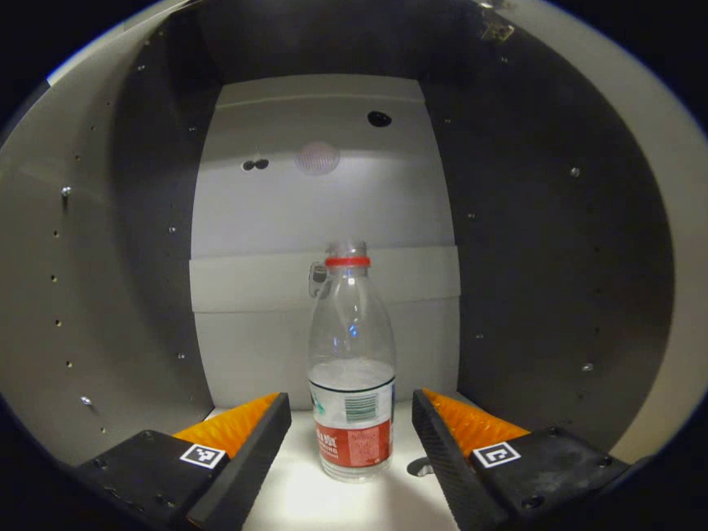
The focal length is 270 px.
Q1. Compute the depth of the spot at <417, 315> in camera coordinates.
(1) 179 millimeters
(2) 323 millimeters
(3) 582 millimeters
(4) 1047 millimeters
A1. 2

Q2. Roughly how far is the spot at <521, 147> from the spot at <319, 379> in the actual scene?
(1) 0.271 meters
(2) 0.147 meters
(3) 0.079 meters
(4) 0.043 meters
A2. 1

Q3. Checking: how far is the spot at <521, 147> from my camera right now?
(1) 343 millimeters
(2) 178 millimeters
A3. 2

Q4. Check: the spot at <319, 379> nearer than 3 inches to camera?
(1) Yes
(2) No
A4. 2

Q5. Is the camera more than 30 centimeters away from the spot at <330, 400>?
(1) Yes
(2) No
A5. 2

